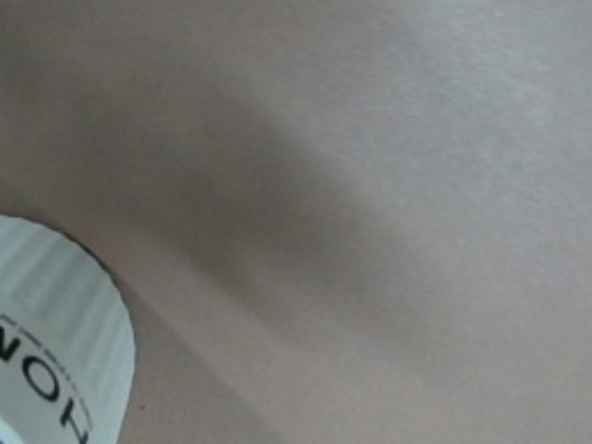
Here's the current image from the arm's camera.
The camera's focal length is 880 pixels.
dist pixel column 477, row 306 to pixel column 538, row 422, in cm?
3.7

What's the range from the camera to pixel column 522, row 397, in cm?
24.1

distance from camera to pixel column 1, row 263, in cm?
19.3

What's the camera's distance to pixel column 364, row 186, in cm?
22.5

